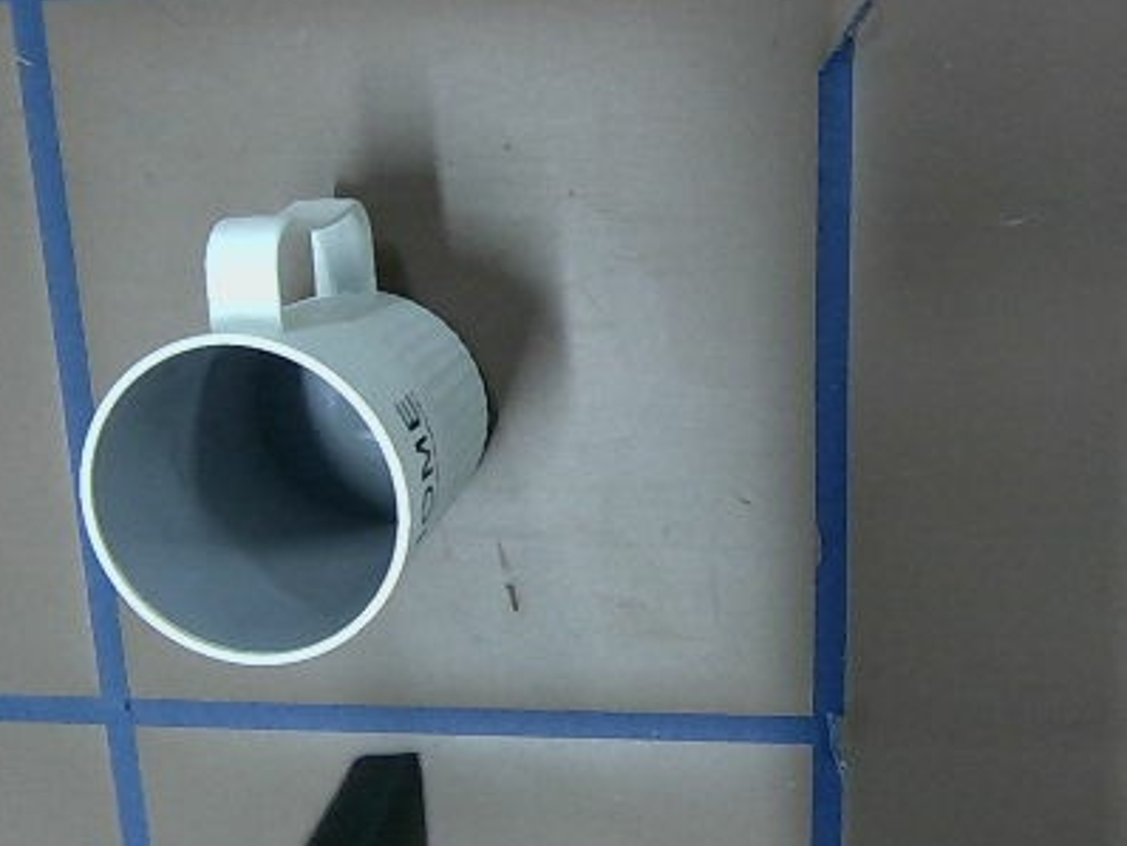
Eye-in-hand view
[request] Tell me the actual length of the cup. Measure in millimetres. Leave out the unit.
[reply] 111
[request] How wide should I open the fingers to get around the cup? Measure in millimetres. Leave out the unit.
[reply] 78
